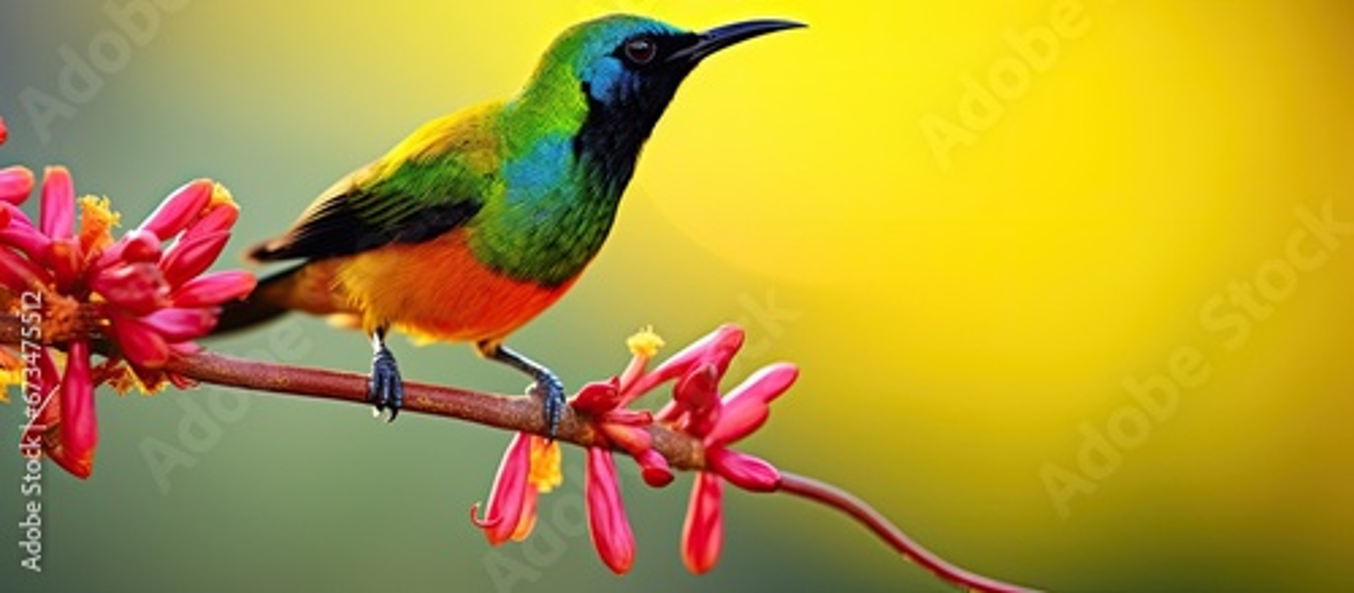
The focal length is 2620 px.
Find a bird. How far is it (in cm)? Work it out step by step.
Pixel: (486, 204)
Endpoints: (215, 328), (783, 20)
Apparent size = √((783 - 215)² + (328 - 20)²) = 646 px
Physical size ≈ 10.5 cm
Depth = focal length × physical size / apparent size = 2620 × 10.5 / 646 = 42.6 cm
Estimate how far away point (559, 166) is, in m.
0.419
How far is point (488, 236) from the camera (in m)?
0.423
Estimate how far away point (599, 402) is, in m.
0.370
